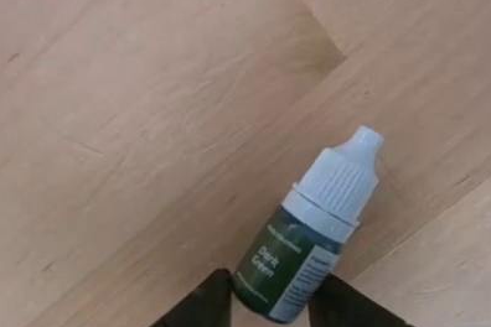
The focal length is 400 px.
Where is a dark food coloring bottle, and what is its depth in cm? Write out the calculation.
Pixel: (287, 265)
Opposite edges: (254, 310), (379, 134)
Size in pixels = sqrt((379 - 254)**2 + (310 - 134)**2) = 216 px
True size ~ 5.2 cm
Depth = focal length * true size / size in pixels = 400 * 5.2 / 216 = 9.6 cm
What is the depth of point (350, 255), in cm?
11.0
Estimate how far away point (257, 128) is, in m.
0.103
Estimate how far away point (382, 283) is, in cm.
11.2
